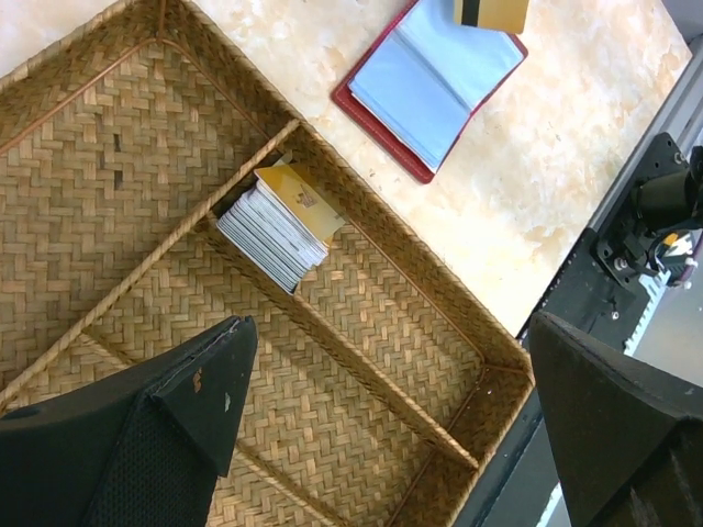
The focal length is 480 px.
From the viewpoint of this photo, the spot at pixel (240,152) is 33.2 centimetres away.
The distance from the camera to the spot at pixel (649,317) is 49.2 centimetres.
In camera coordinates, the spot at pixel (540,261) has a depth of 43.9 centimetres.
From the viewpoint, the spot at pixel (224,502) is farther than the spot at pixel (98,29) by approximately 5.7 centimetres.
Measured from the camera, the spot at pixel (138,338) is 29.8 centimetres away.
